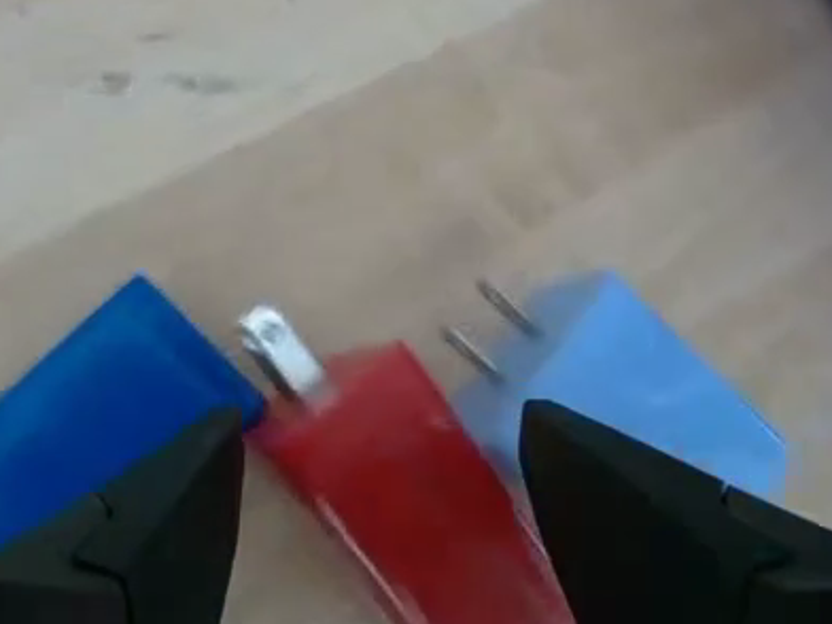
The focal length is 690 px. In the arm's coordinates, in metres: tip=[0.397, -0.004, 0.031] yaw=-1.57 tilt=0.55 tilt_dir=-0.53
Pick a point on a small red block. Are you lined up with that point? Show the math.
Small red block: pixel (397, 472)
Going straight down, the gripper lands at: (378, 424)
Offset right in the picture ≈ 0.003 m
Offset up in the picture ≈ -0.007 m
Picture right, in the arm's axes = (cos(yaw), sin(yaw)) = (cos(-1.57), sin(-1.57)) = (0.001, -1.000)
Picture up, in the arm's axes = (-sin(yaw), cos(yaw)) = (1.000, 0.001)
Move = offset right · picture right + offset up · picture up = 0.003 · (0.001, -1.000) + (-0.007) · (1.000, 0.001) = (-0.007, -0.003) m
New position = tip + move = (0.397, -0.004) + (-0.007, -0.003) = (0.390, -0.007) m
Distance to move = √((-0.007)² + (-0.003)²) = 0.008 m
Lined up (within 0.02 m)? 0.008 < 0.02, so yes
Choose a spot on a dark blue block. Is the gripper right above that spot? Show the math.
Dark blue block: pixel (45, 444)
Going straight down, the gripper lands at: (378, 424)
Offset right in the picture ≈ -0.051 m
Offset up in the picture ≈ -0.003 m
Picture right, in the arm's axes = (cos(yaw), sin(yaw)) = (cos(-1.57), sin(-1.57)) = (0.001, -1.000)
Picture up, in the arm's axes = (-sin(yaw), cos(yaw)) = (1.000, 0.001)
Move = offset right · picture right + offset up · picture up = -0.051 · (0.001, -1.000) + (-0.003) · (1.000, 0.001) = (-0.003, 0.051) m
New position = tip + move = (0.397, -0.004) + (-0.003, 0.051) = (0.394, 0.047) m
Distance to move = √((-0.003)² + 0.051²) = 0.051 m
Lined up (within 0.02 m)? 0.051 ≥ 0.02, so no
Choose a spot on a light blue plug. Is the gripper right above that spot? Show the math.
Light blue plug: pixel (629, 374)
Going straight down, the gripper lands at: (378, 424)
Offset right in the picture ≈ 0.052 m
Offset up in the picture ≈ 0.008 m
Picture right, in the arm's axes = (cos(yaw), sin(yaw)) = (cos(-1.57), sin(-1.57)) = (0.001, -1.000)
Picture up, in the arm's axes = (-sin(yaw), cos(yaw)) = (1.000, 0.001)
Move = offset right · picture right + offset up · picture up = 0.052 · (0.001, -1.000) + 0.008 · (1.000, 0.001) = (0.008, -0.052) m
New position = tip + move = (0.397, -0.004) + (0.008, -0.052) = (0.405, -0.056) m
Distance to move = √(0.008² + (-0.052)²) = 0.053 m
Lined up (within 0.02 m)? 0.053 ≥ 0.02, so no
